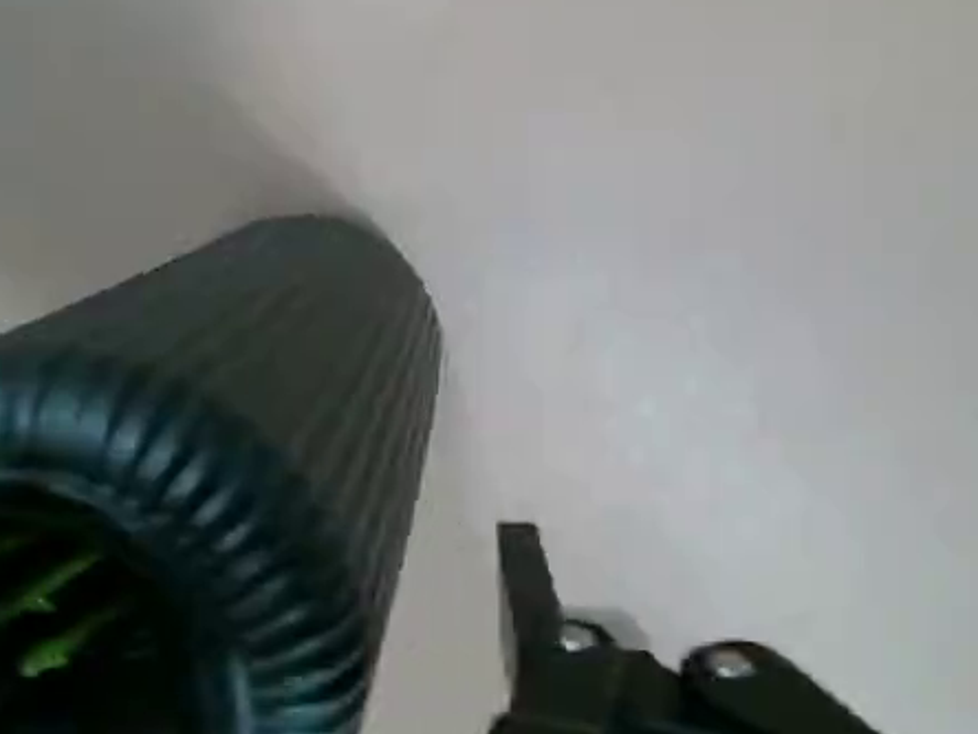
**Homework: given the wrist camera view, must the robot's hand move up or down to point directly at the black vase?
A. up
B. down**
A

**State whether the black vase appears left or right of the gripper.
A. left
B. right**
A

